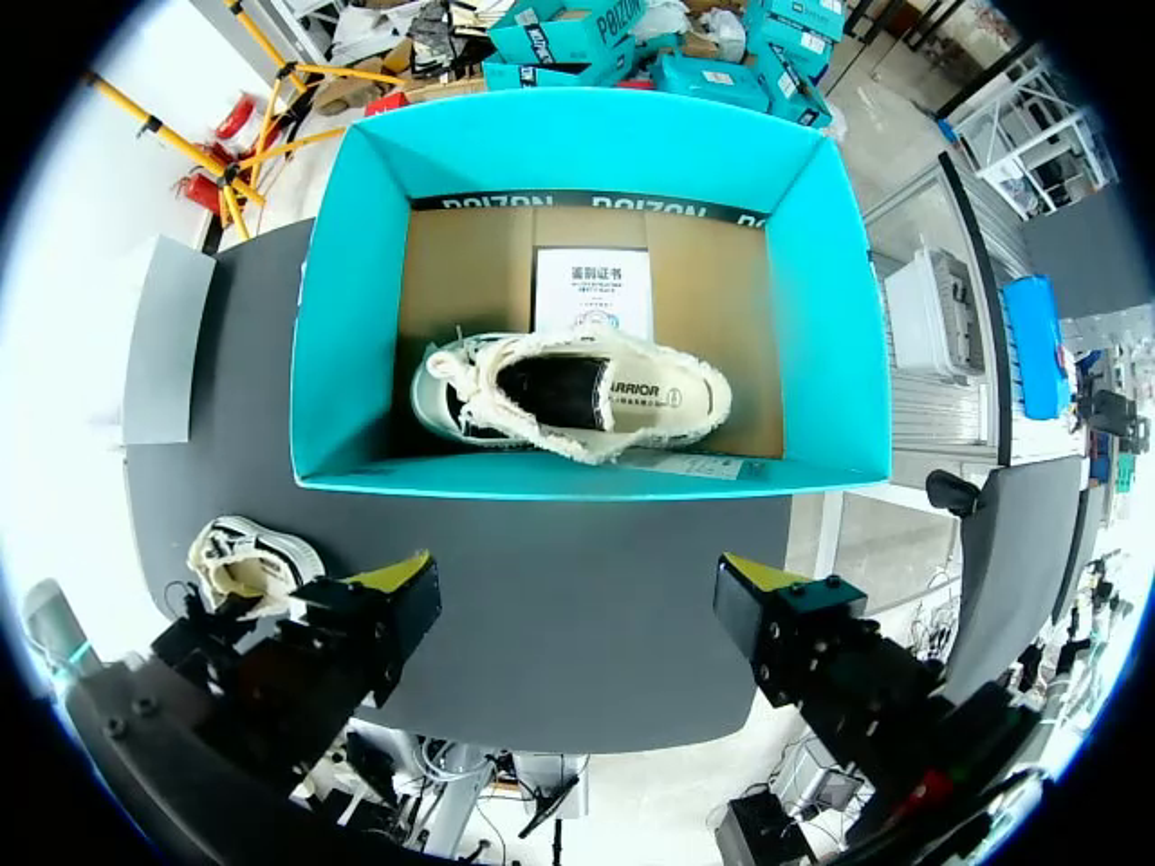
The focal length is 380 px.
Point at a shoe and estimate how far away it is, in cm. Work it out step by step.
Position in the image: (591, 392)
Opposite edges: (561, 454), (584, 325)
Apparent span = √((584 − 561)² + (454 − 325)²) = 131 px
Real span ≈ 8.8 cm
Depth = focal length × real span / apparent span = 380 × 8.8 / 131 = 25.5 cm
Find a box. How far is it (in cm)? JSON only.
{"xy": [435, 211], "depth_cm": 34.0}
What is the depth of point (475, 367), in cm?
26.8
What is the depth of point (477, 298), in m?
0.345
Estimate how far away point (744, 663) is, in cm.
35.5
